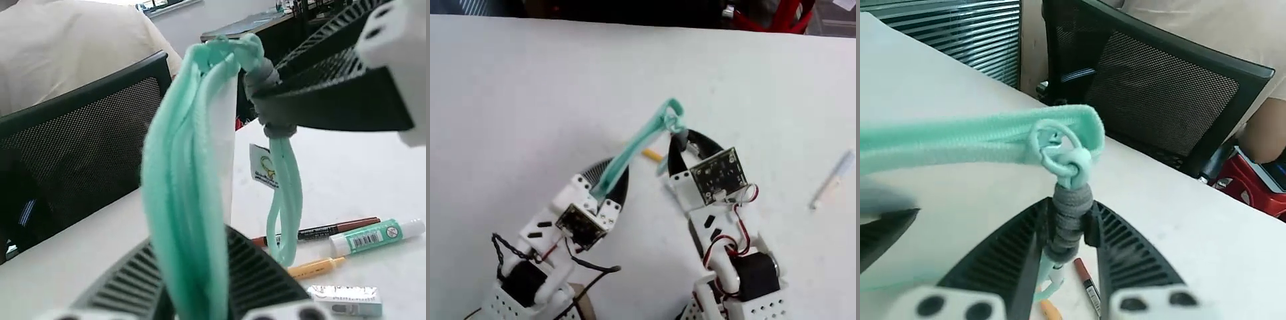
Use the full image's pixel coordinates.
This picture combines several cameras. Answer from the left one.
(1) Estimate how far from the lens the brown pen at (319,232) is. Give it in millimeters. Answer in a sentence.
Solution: Relative to the camera, the brown pen at (319,232) sits at a depth of 302 mm.
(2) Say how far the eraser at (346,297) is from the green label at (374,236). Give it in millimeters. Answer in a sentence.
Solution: The real-world distance between the eraser at (346,297) and the green label at (374,236) is approximately 67 mm.
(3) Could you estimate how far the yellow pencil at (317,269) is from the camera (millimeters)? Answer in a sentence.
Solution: The estimated depth of the yellow pencil at (317,269) from the camera is 268 mm.
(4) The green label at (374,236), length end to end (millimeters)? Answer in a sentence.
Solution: The maximum extent of the green label at (374,236) is roughly 47 mm.
